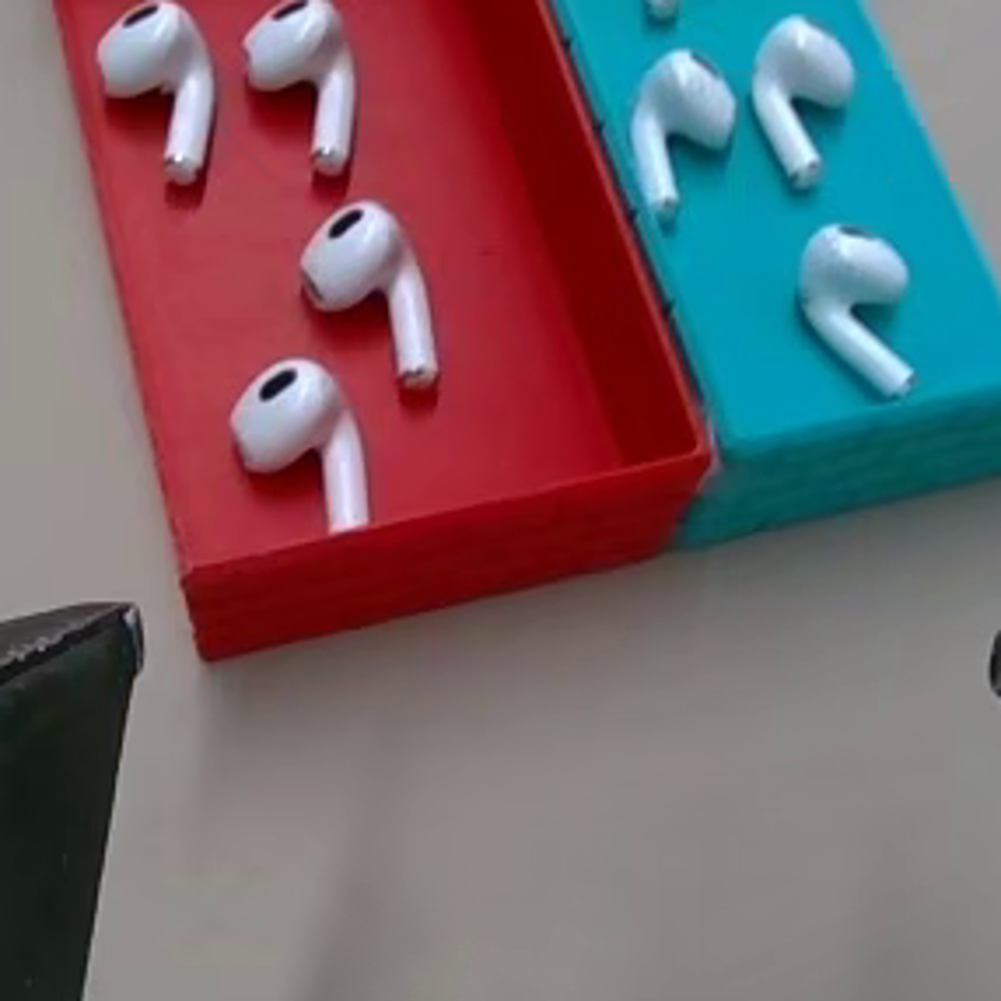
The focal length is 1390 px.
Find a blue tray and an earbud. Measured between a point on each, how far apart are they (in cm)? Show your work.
Blue tray: at (747, 239), depth ~ 23.5 cm
Earbud: at (155, 50), depth ~ 22.3 cm
Offset across the image ~ 10.1 cm
Depth offset = 23.5 - 22.3 = 1.2 cm
Total distance = sqrt(offset across the image**2 + depth offset**2) = sqrt(10.1**2 + 1.2**2) = 10.2 cm
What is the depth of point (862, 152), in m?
0.244
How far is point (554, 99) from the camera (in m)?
0.215
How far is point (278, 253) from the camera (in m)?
0.224
